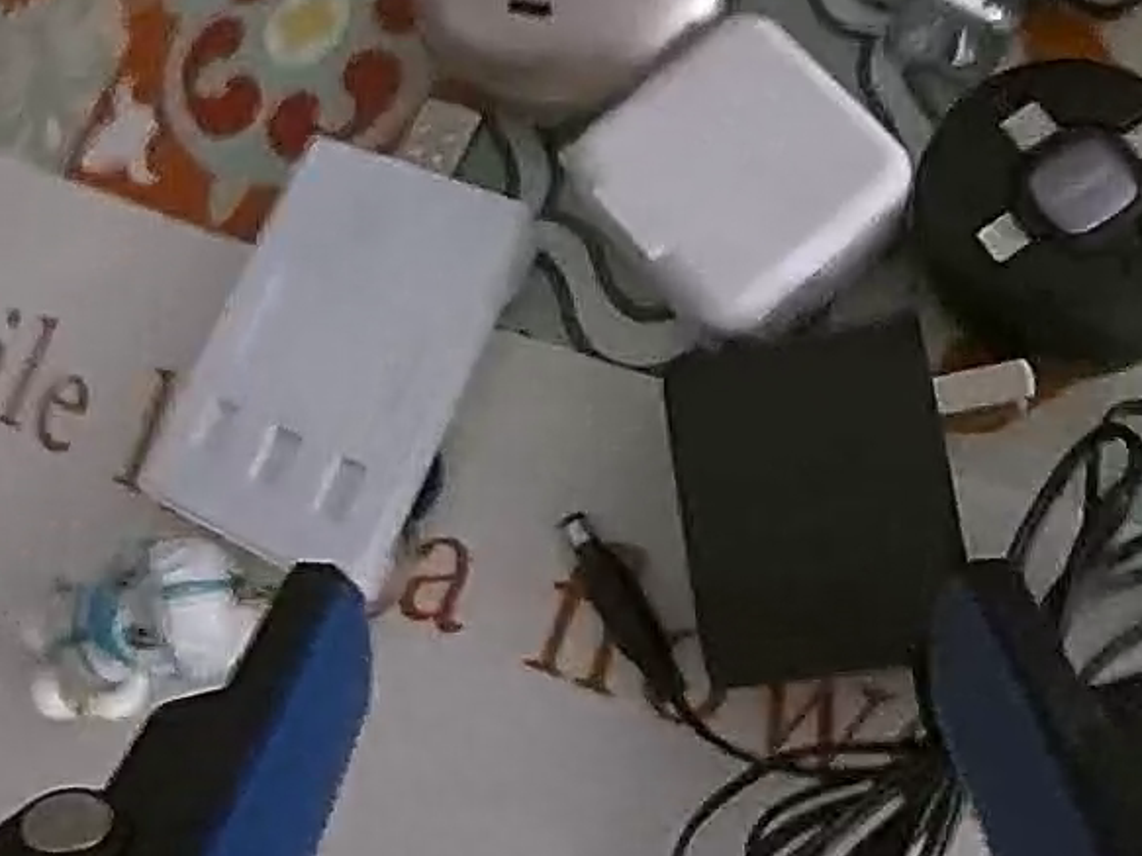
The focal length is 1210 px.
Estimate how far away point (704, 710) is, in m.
0.193
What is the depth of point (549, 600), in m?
0.205
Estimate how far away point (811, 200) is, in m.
0.190
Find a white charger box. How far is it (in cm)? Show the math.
Pixel: (747, 179)
Edge pixels: (654, 77), (840, 284)
Apparent span = sqrt((840 - 654)^2 + (284 - 77)^2) = 278 px
Real span ≈ 4.6 cm
Depth = focal length * real span / apparent span = 1210 * 4.6 / 278 = 20.0 cm
